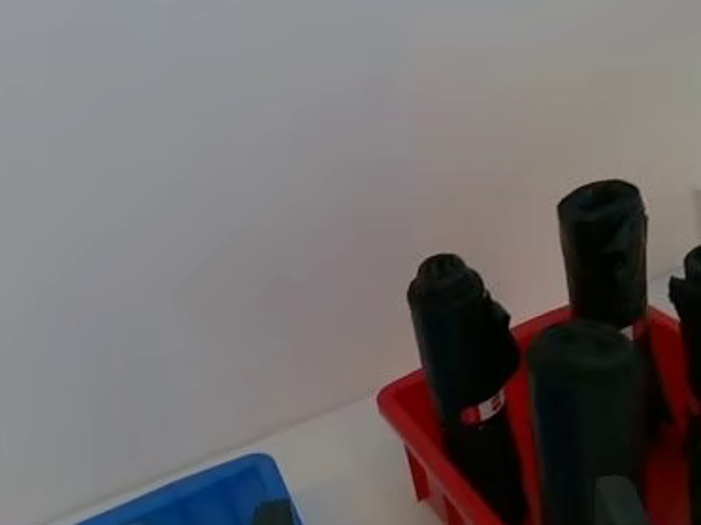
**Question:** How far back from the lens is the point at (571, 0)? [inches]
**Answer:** 19.4 inches from the camera.

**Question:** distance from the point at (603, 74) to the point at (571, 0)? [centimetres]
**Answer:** Straight line: 5.9 centimetres.

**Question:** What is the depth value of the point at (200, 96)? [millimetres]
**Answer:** Maybe 435 millimetres.

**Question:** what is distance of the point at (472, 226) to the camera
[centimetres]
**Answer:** Maybe 52.6 centimetres.

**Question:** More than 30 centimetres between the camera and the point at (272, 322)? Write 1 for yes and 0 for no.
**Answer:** 1

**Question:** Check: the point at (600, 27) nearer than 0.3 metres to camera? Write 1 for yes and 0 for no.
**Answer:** 0

